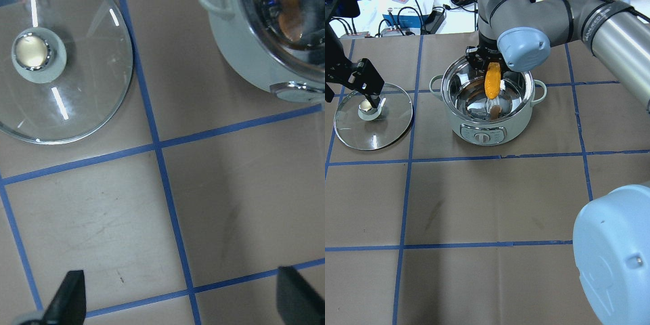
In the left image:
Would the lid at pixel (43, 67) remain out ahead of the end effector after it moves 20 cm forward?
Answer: Yes
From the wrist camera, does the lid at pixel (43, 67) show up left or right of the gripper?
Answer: Left
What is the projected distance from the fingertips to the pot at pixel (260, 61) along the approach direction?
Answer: 7.7 in
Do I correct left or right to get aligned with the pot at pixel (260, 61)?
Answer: Right
